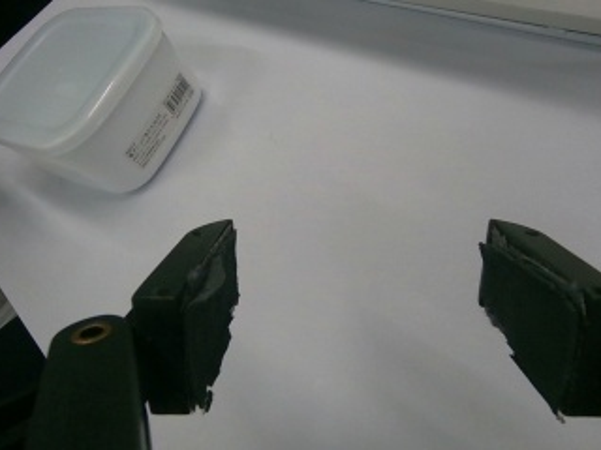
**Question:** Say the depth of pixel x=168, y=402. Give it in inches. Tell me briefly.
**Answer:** Roughly 2.9 in.

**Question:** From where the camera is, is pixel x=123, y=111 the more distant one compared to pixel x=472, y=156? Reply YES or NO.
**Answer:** YES

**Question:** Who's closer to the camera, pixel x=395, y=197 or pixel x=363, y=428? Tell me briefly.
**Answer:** Looks like pixel x=363, y=428.

